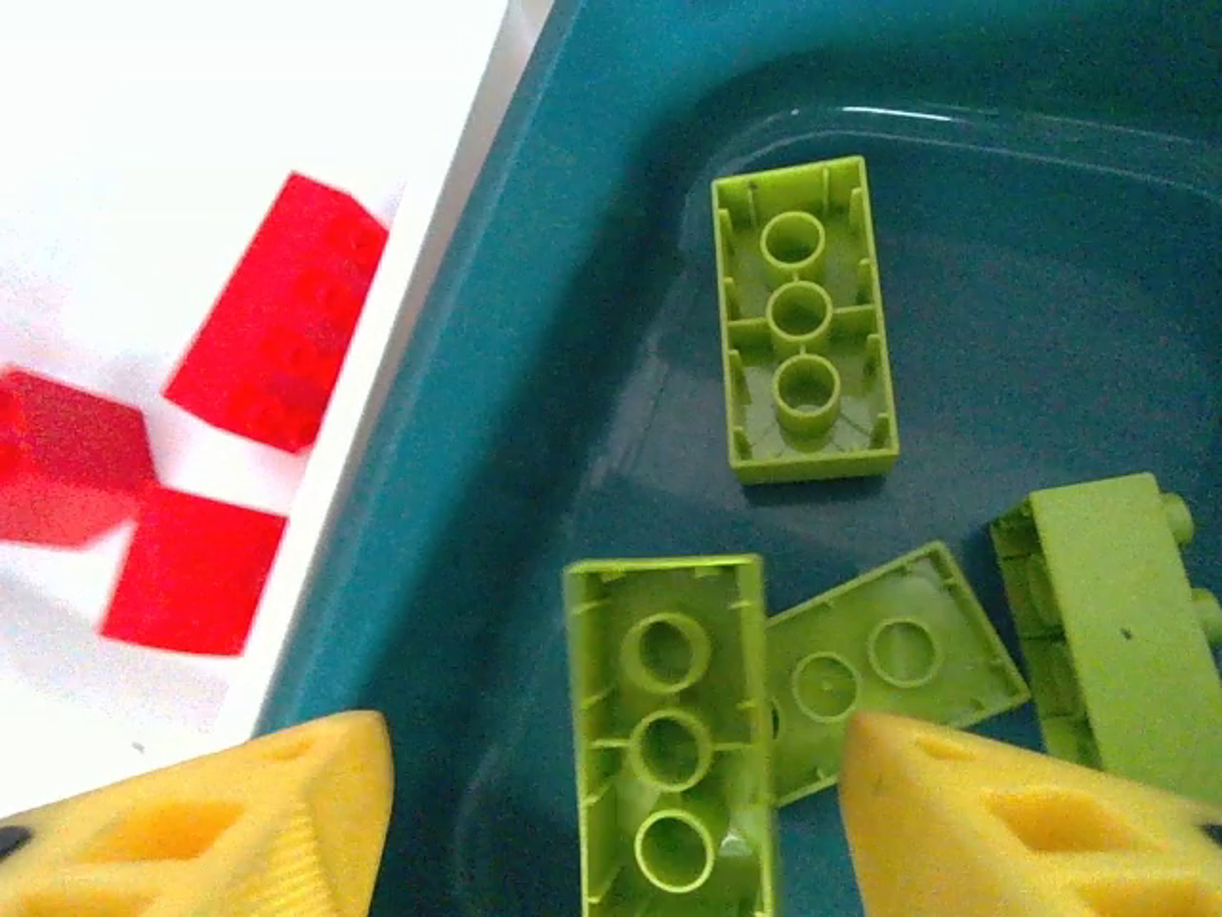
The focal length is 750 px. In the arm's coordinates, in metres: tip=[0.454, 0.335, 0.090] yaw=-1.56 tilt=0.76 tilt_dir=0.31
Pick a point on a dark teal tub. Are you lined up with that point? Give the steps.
Dark teal tub: pixel (573, 211)
Going straight down, the gripper lands at: (671, 730)
Error right in the picture ≈ -0.015 m
Error up in the picture ≈ 0.097 m
Picture right, in the arm's axes = (cos(yaw), sin(yaw)) = (cos(-1.56), sin(-1.56)) = (0.011, -1.000)
Picture up, in the arm's axes = (-sin(yaw), cos(yaw)) = (1.000, 0.011)
Move = error right · picture right + error up · picture up = -0.015 · (0.011, -1.000) + 0.097 · (1.000, 0.011) = (0.097, 0.016) m
Target = tip + move = (0.454, 0.335) + (0.097, 0.016) = (0.551, 0.351) m
Length of the move = √(0.097² + 0.016²) = 0.098 m
Lined up (within 0.02 m)? 0.098 ≥ 0.02, so no
